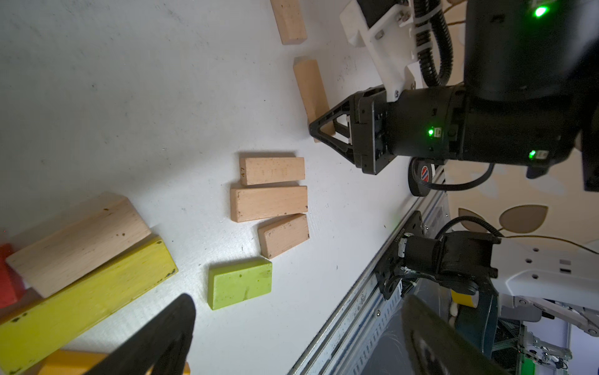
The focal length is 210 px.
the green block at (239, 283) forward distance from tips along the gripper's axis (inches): 2.9
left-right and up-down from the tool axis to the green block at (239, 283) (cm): left 5.4 / down 7.5
